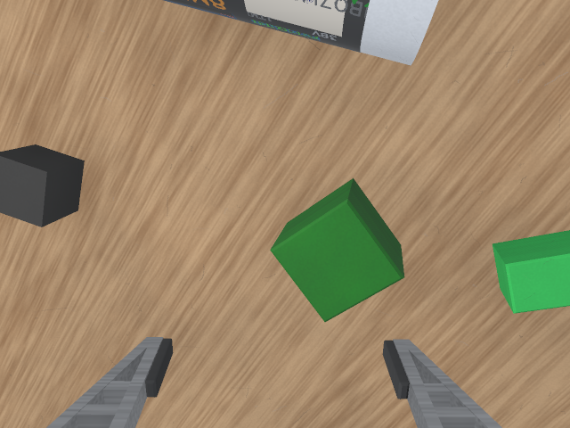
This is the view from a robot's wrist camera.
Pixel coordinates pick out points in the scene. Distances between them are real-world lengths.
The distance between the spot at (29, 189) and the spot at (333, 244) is 4.8 inches.
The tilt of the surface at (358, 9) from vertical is 40°.
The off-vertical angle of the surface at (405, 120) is 90°.
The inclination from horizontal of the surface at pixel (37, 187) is 0°.
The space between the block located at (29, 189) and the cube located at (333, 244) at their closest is 3.7 inches.
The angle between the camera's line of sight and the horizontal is 70°.
